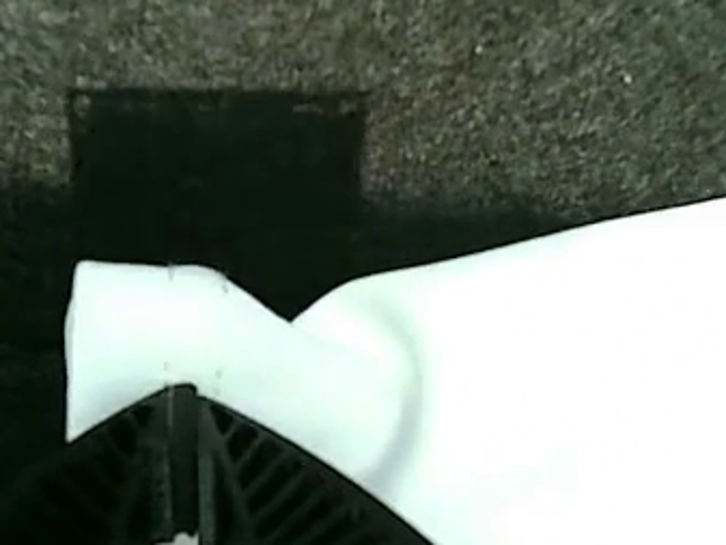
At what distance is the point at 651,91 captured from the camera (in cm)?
14.0

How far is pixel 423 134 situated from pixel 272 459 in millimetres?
49

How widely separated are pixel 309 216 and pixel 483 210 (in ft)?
0.082

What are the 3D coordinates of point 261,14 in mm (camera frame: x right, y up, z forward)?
(-13, 33, 125)

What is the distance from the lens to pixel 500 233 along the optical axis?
0.467ft

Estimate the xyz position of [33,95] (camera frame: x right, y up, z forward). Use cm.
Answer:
(-4.2, 2.3, 12.3)

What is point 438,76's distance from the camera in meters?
0.133

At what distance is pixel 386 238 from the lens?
0.139m

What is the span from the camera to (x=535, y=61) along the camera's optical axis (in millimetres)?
135

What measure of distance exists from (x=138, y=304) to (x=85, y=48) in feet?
0.112

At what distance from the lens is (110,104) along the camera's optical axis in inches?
4.94

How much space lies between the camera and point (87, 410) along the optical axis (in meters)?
0.132

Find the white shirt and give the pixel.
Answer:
(688, 425)

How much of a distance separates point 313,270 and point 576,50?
46 mm

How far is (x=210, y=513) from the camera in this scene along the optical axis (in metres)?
0.114
